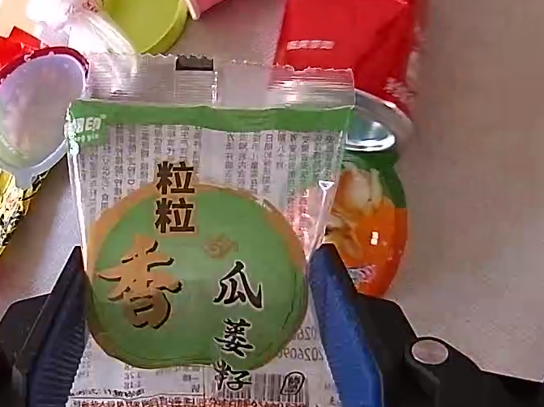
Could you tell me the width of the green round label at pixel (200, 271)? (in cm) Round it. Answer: Roughly 5 cm.
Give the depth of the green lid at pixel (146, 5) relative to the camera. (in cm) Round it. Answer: The camera is 26 cm from the green lid at pixel (146, 5).
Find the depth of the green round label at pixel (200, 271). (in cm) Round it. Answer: It's about 10 cm away.
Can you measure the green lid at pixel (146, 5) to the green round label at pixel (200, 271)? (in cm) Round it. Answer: Looks like 19 cm.
